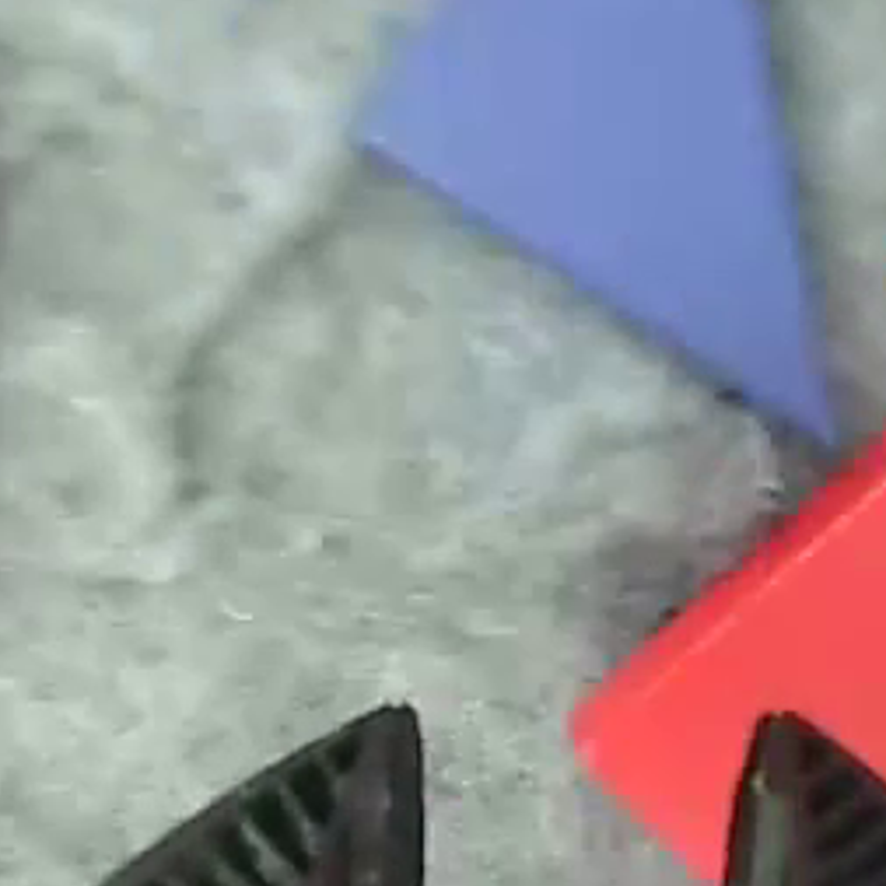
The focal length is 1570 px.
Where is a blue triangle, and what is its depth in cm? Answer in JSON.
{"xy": [583, 85], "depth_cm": 12.7}
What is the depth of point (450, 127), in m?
0.13
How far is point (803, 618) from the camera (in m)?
0.14
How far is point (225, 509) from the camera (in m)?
0.14
